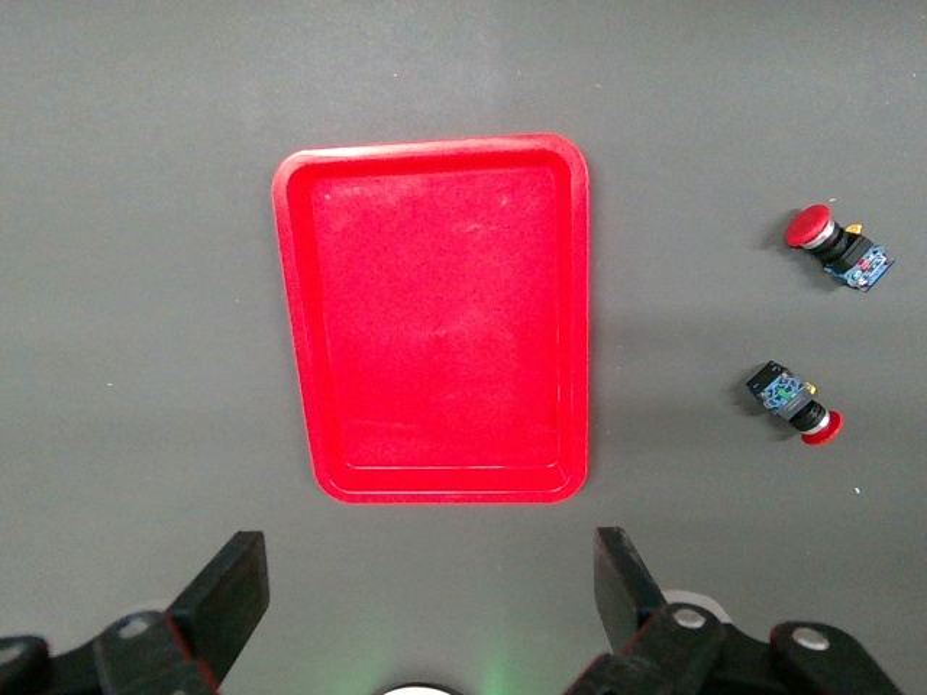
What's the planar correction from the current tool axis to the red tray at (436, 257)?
Shift 1.8 centimetres left and 11.9 centimetres up.
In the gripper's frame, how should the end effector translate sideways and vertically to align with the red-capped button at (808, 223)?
Shift 28.8 centimetres right and 14.2 centimetres up.
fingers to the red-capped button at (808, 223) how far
Around 44.2 centimetres, I'd say.
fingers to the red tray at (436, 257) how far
Around 37.2 centimetres, I'd say.
